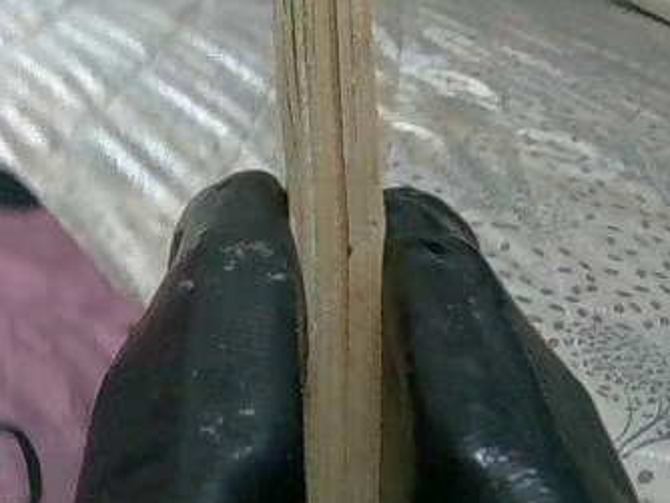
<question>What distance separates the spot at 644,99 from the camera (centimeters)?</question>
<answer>Roughly 77.4 centimeters</answer>
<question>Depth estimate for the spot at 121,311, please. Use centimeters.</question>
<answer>Roughly 31.0 centimeters</answer>
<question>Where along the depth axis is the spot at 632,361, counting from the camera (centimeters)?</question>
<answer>Roughly 40.3 centimeters</answer>
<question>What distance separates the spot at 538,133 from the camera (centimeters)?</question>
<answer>Roughly 63.1 centimeters</answer>
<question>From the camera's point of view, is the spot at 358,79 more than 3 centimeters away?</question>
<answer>Yes</answer>
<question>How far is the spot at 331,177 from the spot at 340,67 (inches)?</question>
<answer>Roughly 0.4 inches</answer>
